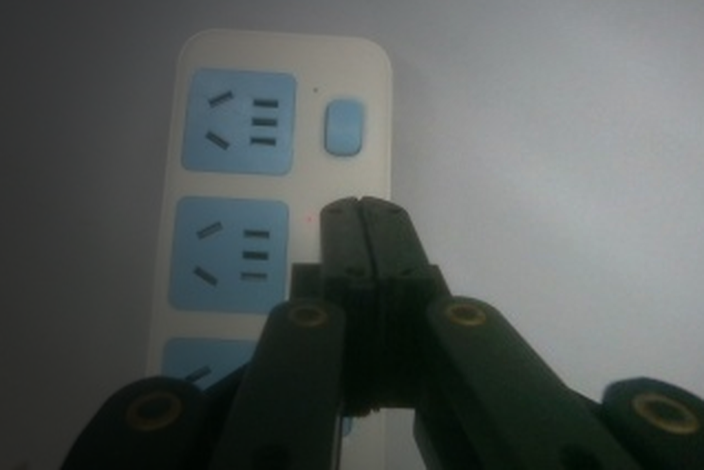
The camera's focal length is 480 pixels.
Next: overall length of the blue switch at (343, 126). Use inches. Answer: 0.7
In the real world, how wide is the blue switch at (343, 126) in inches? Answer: 0.5
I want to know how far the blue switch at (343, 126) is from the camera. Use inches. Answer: 6.1
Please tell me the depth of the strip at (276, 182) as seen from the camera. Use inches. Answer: 5.9
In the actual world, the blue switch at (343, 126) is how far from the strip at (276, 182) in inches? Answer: 1.1
